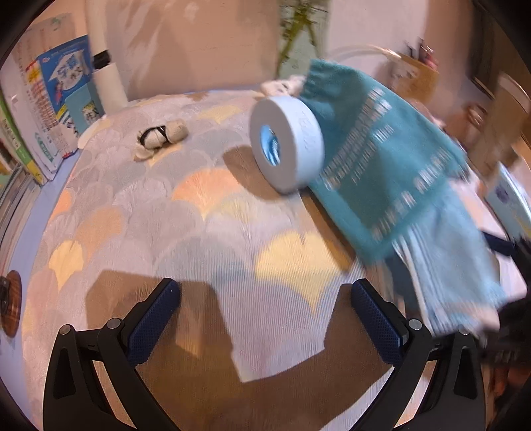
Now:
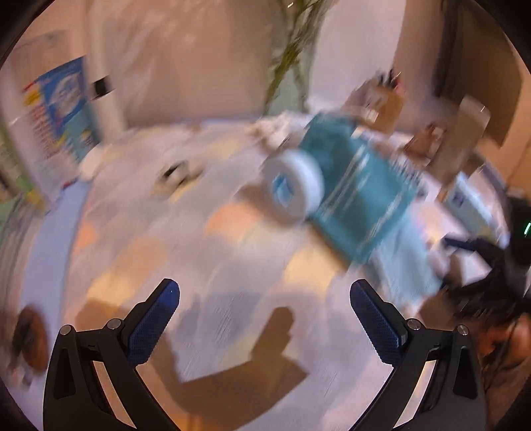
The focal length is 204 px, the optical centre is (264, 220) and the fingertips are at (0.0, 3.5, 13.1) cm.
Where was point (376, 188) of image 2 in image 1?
[402, 145]
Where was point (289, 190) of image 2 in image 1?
[278, 147]
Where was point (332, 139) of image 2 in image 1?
[339, 78]
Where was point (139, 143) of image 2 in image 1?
[133, 111]
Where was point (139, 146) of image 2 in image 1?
[133, 113]
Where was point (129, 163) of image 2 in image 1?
[119, 131]
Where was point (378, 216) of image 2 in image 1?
[406, 186]
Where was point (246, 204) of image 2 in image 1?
[228, 168]
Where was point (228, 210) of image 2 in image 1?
[204, 175]
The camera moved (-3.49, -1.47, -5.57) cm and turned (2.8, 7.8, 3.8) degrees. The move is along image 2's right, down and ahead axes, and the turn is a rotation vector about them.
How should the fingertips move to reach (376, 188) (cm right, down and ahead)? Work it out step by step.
Same point in image 1: (402, 145)
Lens distortion: too large to triangulate
Estimated depth ≈ 15.8 cm
Right of the camera ≈ 9.8 cm
Down from the camera ≈ -2.8 cm
Offset = (right, down, depth) − fingertips = (9.8, -2.8, 15.8) − (0.0, 3.5, 13.1) = (9.8, -6.3, 2.7) cm
Between the fingers? no
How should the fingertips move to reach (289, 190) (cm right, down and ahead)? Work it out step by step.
Same point in image 1: (278, 147)
Lens distortion: small
With the camera's turn undone = (278, 147) rotated by (-2.8, -7.8, -3.8) degrees = (246, 158)
Disparity in x = 246 − 289 = -43 px
Pixels from centre = 246 − 264 = -18 px
Depth = (focal length × move right − pixels from centre × move ahead) / disparity = (204 × (-3.49) − (-18) × (-5.57)) / (-43) = (-711.96 − 100.26) / (-43) = -812.22 / (-43) = 18.9 cm
Right of the camera = (x − centre x) × depth / focal length = (289 − 264) × 18.9 / 204 = 2.3 cm
Down from the camera = (y − centre y) × depth / focal length = (190 − 220) × 18.9 / 204 = -2.8 cm
Offset = (right, down, depth) − fingertips = (2.3, -2.8, 18.9) − (0.0, 3.5, 13.1) = (2.3, -6.3, 5.8) cm
Between the fingers? no
